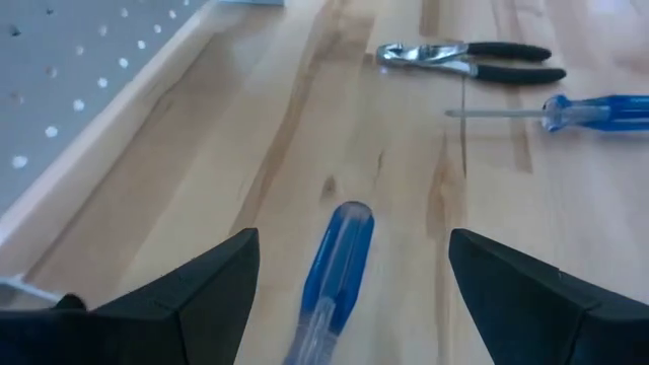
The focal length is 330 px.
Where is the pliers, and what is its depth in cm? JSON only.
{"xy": [447, 57], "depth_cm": 27.9}
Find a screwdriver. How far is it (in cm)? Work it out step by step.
Pixel: (611, 113)
Edges: (547, 100), (547, 130)
Span in pixels = 130 − 100 = 30 px
Physical span ≈ 2.1 cm
Distance from the camera = focal length × physical span / span in pixels = 330 × 2.1 / 30 = 23.1 cm
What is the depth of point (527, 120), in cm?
24.3
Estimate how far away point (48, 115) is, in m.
0.197
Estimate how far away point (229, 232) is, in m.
0.185
